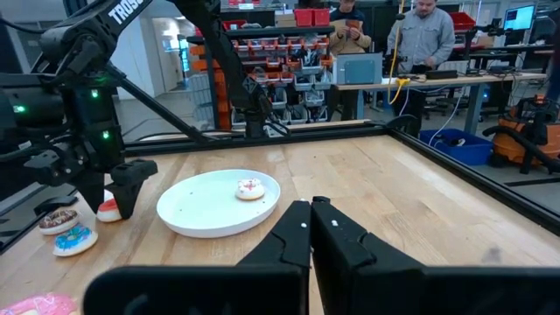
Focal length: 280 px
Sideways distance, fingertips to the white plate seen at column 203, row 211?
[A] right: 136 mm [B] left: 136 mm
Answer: [B]
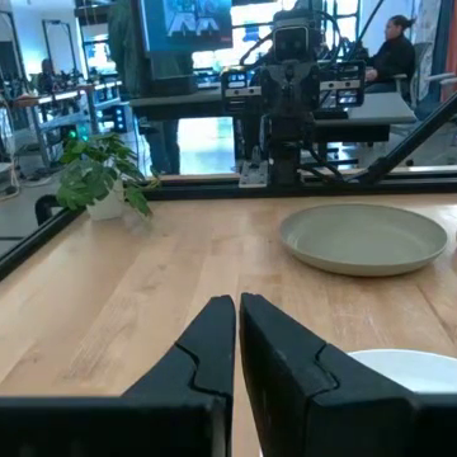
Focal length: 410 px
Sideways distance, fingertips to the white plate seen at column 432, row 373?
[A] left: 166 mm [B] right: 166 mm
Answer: [B]
